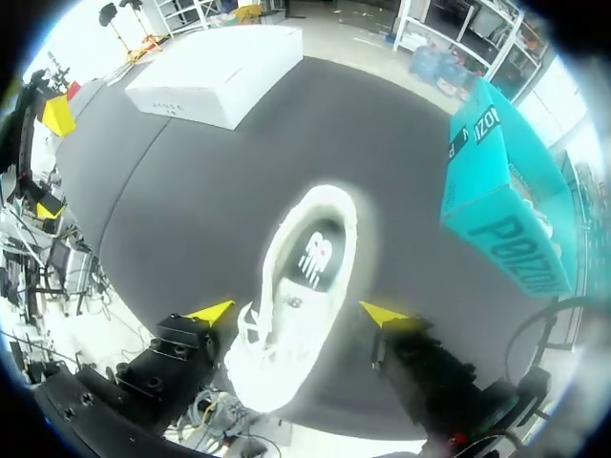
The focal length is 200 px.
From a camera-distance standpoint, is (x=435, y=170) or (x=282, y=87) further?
(x=282, y=87)

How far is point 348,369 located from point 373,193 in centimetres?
26.2

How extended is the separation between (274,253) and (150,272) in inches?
9.96

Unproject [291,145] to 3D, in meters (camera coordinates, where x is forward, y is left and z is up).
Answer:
(0.306, 0.013, 0.139)

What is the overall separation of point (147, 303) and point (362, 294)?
0.35 metres

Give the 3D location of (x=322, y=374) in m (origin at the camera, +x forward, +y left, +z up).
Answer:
(0.232, -0.032, -0.202)

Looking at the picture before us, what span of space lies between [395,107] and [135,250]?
58.1cm

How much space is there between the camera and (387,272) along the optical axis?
25.9 centimetres

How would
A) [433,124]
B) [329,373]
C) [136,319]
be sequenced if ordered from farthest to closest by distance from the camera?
[433,124]
[136,319]
[329,373]

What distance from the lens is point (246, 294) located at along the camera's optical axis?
261 mm

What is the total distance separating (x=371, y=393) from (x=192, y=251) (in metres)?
0.35

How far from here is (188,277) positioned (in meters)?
0.27

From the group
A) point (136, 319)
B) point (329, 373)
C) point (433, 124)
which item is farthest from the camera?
point (433, 124)

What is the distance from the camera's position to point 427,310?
0.796 feet

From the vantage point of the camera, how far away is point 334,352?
239 mm

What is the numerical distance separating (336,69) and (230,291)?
19.97 inches

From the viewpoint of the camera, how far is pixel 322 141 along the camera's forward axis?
1.004ft

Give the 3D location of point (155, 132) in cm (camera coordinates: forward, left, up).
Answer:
(34.0, 33.8, 23.2)

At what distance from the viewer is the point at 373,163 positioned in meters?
0.29

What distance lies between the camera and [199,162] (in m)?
0.31

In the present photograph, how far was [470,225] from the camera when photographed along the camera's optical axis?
0.732ft

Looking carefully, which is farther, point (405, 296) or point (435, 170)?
point (435, 170)
